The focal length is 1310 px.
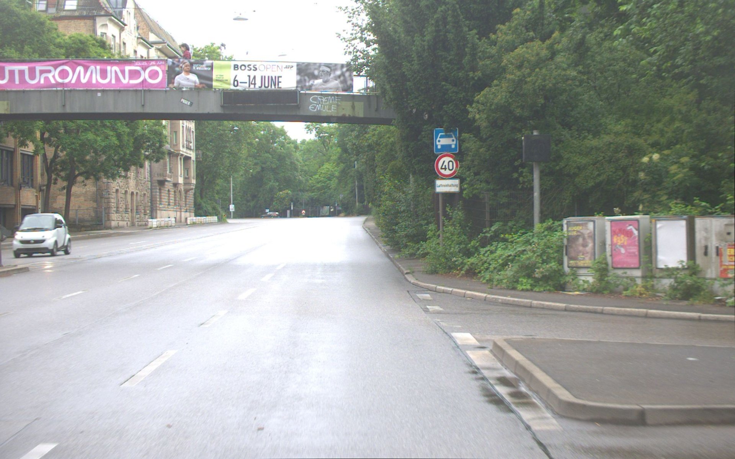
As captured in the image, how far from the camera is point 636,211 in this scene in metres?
29.1

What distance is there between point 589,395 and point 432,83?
21.3 meters

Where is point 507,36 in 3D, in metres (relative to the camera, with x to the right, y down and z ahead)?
(3.24, -4.28, 29.90)

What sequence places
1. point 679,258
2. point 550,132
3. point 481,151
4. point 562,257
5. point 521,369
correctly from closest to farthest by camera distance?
point 521,369
point 679,258
point 562,257
point 550,132
point 481,151

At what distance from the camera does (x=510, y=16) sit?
32650 mm

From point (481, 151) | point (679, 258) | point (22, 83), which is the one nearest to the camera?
point (679, 258)

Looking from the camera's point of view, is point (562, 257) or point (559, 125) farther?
point (559, 125)

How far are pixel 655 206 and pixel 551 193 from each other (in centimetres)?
219

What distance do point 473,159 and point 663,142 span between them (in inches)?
182

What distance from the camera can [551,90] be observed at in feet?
92.0

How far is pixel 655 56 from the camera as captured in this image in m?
31.6

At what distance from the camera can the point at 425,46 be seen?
33513mm

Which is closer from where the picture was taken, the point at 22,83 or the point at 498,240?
the point at 498,240

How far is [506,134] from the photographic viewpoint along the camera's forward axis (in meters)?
30.4

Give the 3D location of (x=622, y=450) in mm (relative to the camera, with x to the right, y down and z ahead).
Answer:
(1735, 1509, 8838)

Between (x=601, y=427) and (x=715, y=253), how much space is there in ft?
45.9

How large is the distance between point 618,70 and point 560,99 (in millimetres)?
2637

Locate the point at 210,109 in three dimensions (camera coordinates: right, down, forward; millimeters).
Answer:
(-4992, -3691, 42304)

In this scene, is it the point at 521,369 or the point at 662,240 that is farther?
the point at 662,240

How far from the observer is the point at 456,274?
30083 mm

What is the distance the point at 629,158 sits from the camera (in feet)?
93.0

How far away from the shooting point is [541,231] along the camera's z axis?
2920cm

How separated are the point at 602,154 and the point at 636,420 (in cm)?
1969
